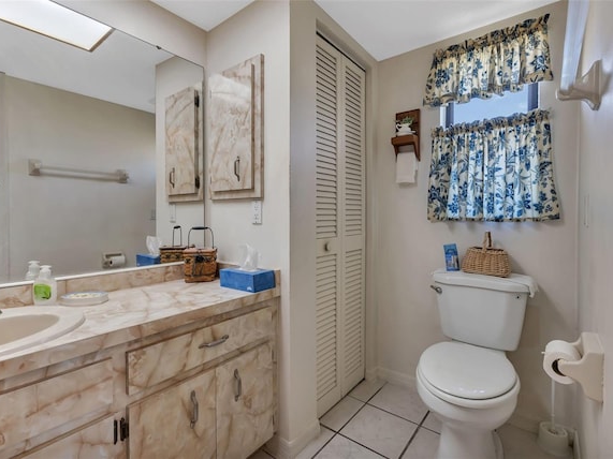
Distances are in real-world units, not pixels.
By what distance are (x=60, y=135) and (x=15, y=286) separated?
64cm

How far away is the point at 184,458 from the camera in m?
1.14

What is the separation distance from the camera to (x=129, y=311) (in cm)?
114

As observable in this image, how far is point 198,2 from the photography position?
160cm

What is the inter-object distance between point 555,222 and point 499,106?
29.0 inches

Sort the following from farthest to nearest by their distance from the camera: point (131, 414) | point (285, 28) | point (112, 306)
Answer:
point (285, 28), point (112, 306), point (131, 414)

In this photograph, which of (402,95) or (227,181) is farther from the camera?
(402,95)

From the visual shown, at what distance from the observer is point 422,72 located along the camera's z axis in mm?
2010

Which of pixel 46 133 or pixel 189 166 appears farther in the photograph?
pixel 189 166

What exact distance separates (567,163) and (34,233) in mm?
2522

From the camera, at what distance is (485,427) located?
47.2 inches

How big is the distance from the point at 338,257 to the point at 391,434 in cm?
101

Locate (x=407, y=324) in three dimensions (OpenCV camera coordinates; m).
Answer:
(0.71, 0.66, 2.10)

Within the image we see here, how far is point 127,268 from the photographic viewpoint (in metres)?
1.55

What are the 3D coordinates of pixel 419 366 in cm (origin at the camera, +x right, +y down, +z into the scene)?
(54, 65, 143)

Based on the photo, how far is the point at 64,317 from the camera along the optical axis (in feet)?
3.38

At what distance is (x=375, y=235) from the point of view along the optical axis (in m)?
2.20

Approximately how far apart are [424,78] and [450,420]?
1.96 metres

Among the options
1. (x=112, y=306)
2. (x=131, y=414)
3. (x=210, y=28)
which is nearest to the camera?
(x=131, y=414)

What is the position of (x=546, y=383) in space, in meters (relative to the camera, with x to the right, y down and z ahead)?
(1.32, 0.85, 1.63)

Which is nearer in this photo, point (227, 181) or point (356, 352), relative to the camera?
point (227, 181)

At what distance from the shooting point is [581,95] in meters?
0.78

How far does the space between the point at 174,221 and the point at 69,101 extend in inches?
28.5
